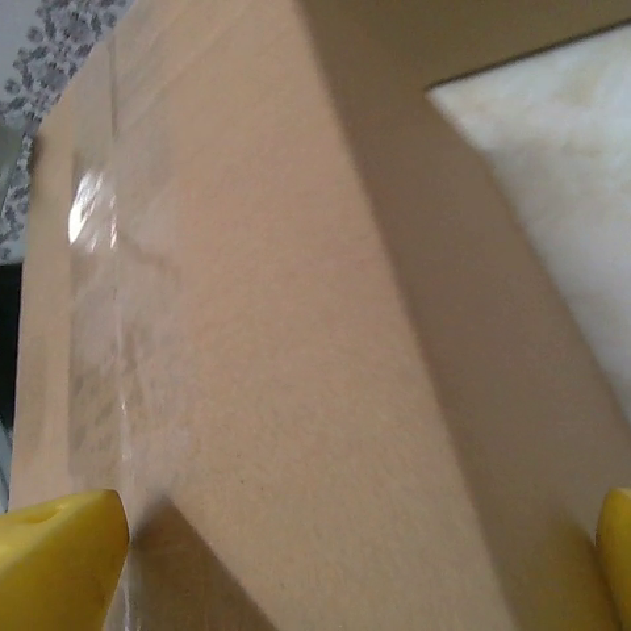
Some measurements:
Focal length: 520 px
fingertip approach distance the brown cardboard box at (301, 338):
1.1 centimetres
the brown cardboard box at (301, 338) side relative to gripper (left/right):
left
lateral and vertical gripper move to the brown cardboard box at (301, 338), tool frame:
left: 1.1 centimetres and up: 3.1 centimetres
